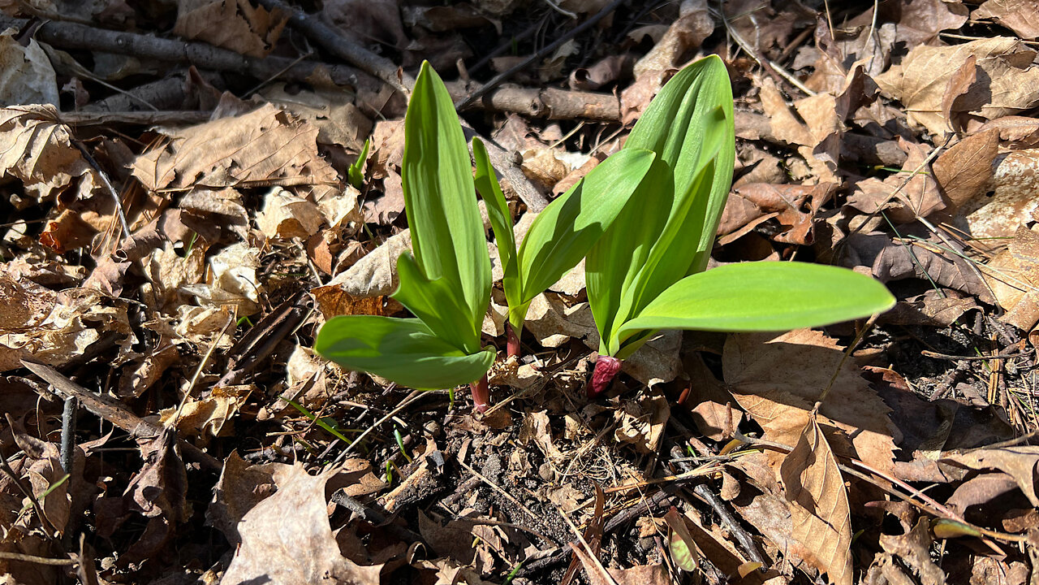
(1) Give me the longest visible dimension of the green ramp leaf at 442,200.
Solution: 11.2cm
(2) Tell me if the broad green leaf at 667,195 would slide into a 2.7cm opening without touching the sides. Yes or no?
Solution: no
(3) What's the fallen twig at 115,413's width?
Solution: 0.9cm
